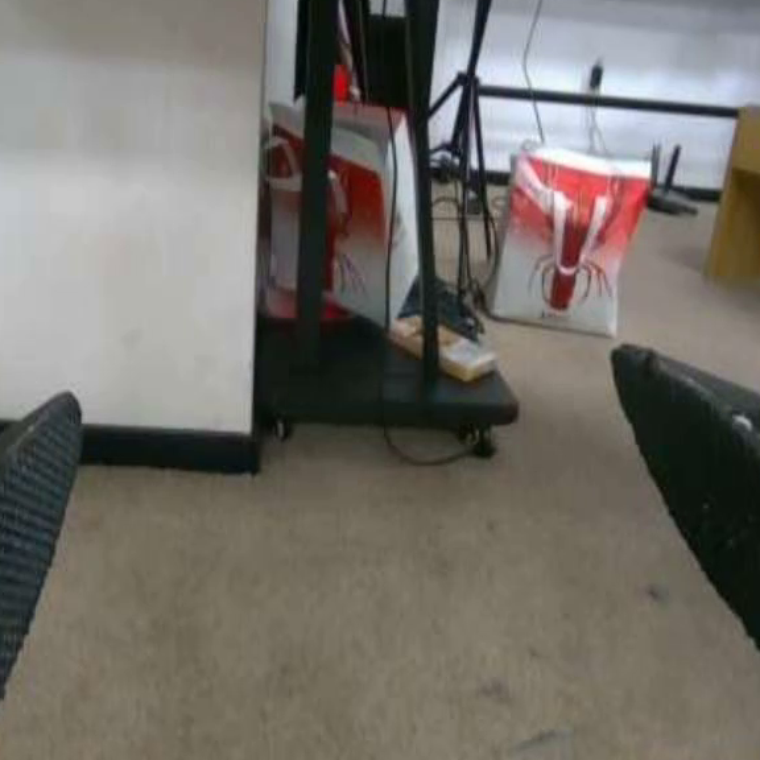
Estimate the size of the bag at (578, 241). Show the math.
Real size ≈ 26.5 cm
Edge pixels: (505, 227), (625, 250)
Size in pixels = √((625 − 505)² + (250 − 227)²) = 122 px
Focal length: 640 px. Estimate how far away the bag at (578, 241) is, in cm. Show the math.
Depth = focal length × real size / size in pixels = 640 × 26.5 / 122 = 139.0 cm
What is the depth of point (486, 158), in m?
2.924
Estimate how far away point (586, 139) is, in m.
2.909
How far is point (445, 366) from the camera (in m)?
1.076
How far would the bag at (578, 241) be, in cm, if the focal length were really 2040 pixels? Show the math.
Depth = focal length × real size / size in pixels = 2040 × 26.5 / 122 = 443.1 cm
